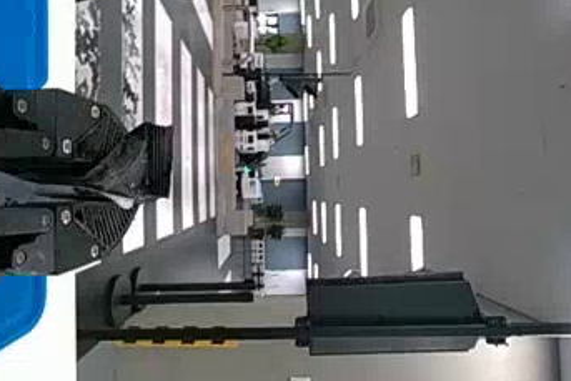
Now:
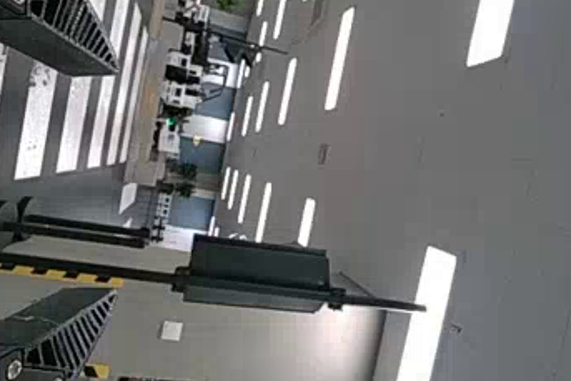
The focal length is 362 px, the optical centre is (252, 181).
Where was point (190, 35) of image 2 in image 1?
[251, 83]
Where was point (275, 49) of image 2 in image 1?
[335, 72]
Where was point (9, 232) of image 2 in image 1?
[126, 305]
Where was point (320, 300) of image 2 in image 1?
[474, 335]
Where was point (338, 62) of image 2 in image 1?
[409, 66]
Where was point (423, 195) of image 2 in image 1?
[566, 184]
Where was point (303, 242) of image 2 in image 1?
[419, 265]
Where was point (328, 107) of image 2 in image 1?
[410, 114]
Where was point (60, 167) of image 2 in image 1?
[160, 233]
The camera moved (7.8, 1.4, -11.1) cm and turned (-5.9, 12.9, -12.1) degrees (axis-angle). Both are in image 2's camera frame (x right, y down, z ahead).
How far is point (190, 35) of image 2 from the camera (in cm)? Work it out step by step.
In image 1: (251, 83)
Lens distortion: small
Without the rotation = (251, 83) rotated by (5.9, -12.9, 12.1) degrees = (193, 33)
Shift in x = 193 - 190 = 3 px, too small to triangulate
Depth ≈ 711.2 cm
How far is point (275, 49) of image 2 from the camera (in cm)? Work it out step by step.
In image 1: (335, 72)
Lens distortion: small
Without the rotation = (335, 72) rotated by (5.9, -12.9, 12.1) degrees = (279, 46)
Shift in x = 279 - 275 = 4 px, too small to triangulate
Depth ≈ 752.6 cm
